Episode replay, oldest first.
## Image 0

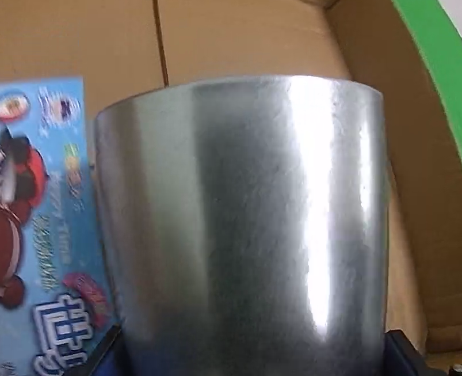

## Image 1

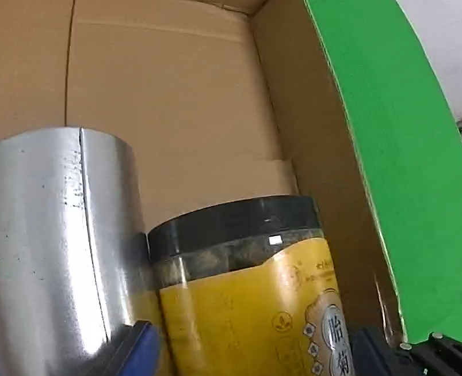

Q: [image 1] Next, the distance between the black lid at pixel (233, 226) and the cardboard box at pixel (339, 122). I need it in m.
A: Approximately 0.143 m.
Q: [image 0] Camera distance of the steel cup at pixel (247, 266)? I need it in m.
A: Approximately 0.079 m.
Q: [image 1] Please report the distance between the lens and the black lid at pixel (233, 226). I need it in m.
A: Approximately 0.133 m.
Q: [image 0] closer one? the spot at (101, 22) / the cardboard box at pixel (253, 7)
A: The spot at (101, 22).
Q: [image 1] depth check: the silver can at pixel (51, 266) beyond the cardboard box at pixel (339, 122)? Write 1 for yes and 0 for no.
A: 0
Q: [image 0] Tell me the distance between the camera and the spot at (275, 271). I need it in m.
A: Approximately 0.078 m.
